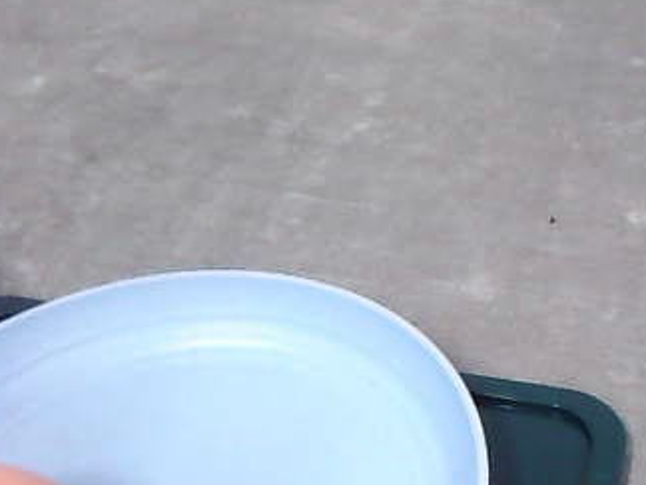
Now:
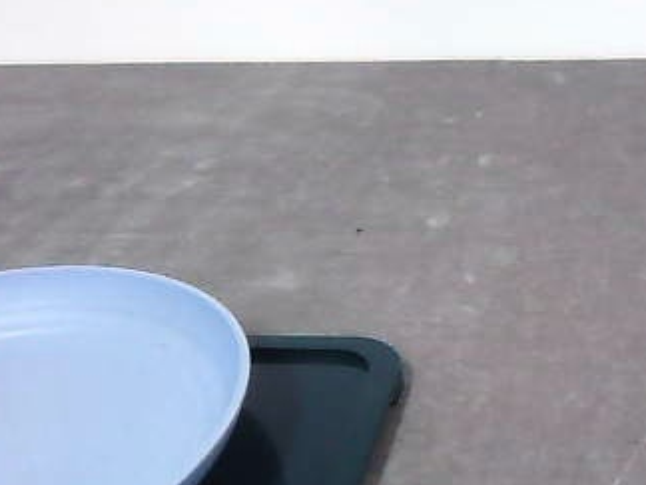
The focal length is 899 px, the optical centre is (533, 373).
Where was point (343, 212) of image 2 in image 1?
[534, 191]
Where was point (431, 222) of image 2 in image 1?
[632, 217]
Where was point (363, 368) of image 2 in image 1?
[584, 435]
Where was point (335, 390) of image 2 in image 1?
[555, 459]
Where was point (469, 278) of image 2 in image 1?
out of view
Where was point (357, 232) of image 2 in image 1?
[552, 223]
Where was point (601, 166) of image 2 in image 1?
out of view
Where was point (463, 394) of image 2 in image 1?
out of view
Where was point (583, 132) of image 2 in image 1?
out of view
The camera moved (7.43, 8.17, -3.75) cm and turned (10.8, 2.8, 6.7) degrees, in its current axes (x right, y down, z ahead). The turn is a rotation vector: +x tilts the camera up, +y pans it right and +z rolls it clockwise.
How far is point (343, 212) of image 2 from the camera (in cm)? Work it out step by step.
In image 1: (534, 191)
Lens distortion: small
Without the rotation = (534, 191) rotated by (-10.8, -2.8, -6.7) degrees = (479, 366)
Disparity in y = 366 - 212 = 154 px
Pixels from centre = 366 - 373 = -7 px
Depth = (focal length * move down - pixels from centre * move ahead) / disparity = (899 * 8.17 - (-7) * (-3.75)) / 154 = (7344.83 - 26.25) / 154 = 7318.58 / 154 = 47.5 cm
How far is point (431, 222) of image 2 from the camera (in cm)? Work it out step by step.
In image 1: (632, 217)
Lens distortion: small
Without the rotation = (632, 217) rotated by (-10.8, -2.8, -6.7) degrees = (578, 380)
Disparity in y = 380 - 222 = 158 px
Pixels from centre = 380 - 373 = 7 px
Depth = (focal length * move down - pixels from centre * move ahead) / disparity = (899 * 8.17 - 7 * (-3.75)) / 158 = (7344.83 - (-26.25)) / 158 = 7371.08 / 158 = 46.7 cm
